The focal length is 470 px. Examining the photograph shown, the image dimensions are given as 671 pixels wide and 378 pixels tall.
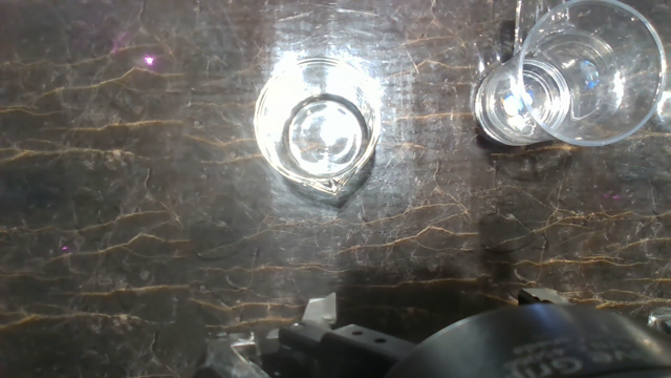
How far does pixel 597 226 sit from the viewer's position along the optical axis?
42.3cm

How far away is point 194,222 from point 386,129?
0.190m

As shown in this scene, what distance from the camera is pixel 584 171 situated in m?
0.422

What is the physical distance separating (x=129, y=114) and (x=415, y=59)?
259 mm

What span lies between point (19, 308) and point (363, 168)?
0.334 metres

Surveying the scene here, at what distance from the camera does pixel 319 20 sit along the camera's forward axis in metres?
0.421

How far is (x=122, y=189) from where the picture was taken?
1.394ft

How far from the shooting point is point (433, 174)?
0.423 meters

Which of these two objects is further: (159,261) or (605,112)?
(159,261)

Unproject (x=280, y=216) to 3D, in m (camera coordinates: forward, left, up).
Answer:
(0.424, 0.056, -0.022)

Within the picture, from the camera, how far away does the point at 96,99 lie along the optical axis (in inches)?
16.67

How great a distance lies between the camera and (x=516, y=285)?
0.424 metres

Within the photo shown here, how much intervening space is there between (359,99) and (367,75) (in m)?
0.023

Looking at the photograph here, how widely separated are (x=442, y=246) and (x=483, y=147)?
0.311 ft

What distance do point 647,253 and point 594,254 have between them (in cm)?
4.7

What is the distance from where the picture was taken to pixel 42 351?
42.8 centimetres

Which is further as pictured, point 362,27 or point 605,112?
point 362,27

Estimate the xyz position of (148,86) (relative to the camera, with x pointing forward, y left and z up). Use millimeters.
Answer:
(423, 172, 94)

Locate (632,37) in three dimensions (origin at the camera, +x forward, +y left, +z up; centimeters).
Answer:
(30.4, -18.5, 9.9)

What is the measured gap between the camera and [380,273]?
425mm
